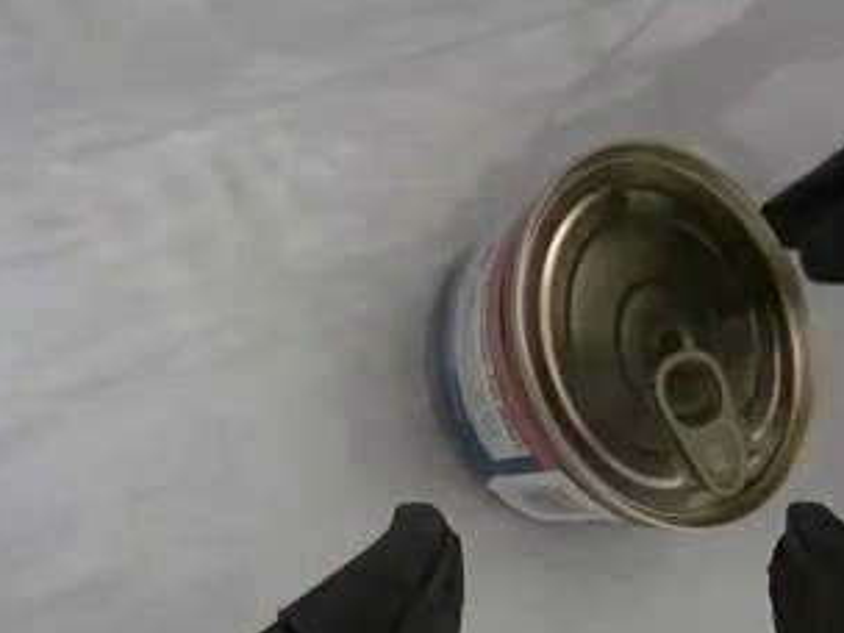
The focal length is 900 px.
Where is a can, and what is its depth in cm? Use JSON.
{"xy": [617, 334], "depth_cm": 17.9}
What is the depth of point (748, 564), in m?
0.255
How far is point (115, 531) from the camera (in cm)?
16.4
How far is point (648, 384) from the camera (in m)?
0.180
